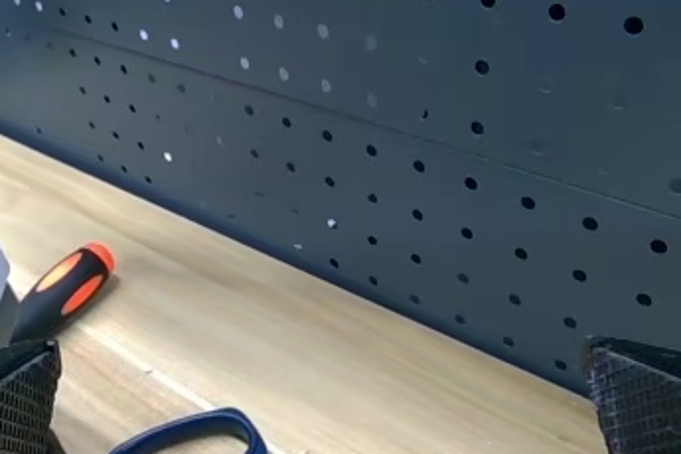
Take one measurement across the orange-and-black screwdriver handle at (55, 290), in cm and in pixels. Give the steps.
Real size ≈ 2.7 cm
Endpoints: (42, 277), (78, 313)
Size in pixels = √((78 - 42)² + (313 - 277)²) = 51 px
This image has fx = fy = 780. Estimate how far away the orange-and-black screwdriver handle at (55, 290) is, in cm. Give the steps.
Depth = focal length · real size / size in pixels = 780 · 2.7 / 51 = 41.3 cm
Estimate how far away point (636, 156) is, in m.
0.283
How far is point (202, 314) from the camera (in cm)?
43.4
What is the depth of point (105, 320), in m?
0.439
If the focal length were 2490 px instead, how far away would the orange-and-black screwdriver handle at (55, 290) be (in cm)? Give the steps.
Depth = focal length · real size / size in pixels = 2490 · 2.7 / 51 = 131.8 cm
